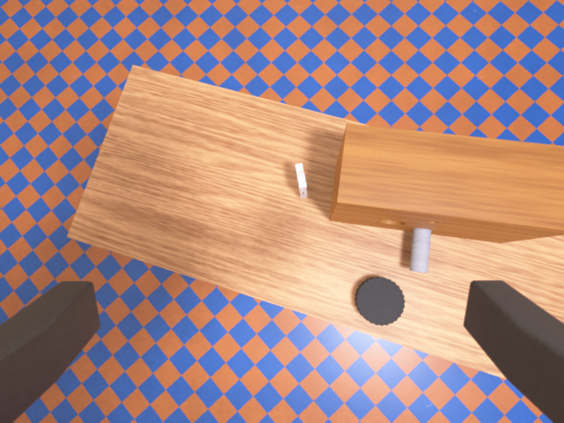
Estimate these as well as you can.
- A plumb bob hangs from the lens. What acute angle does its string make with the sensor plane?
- 80°
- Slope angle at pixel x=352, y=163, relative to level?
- 0°
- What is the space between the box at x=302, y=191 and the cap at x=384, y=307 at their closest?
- 103 mm
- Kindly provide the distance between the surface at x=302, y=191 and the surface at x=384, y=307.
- 135 mm
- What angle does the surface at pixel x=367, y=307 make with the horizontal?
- 0°
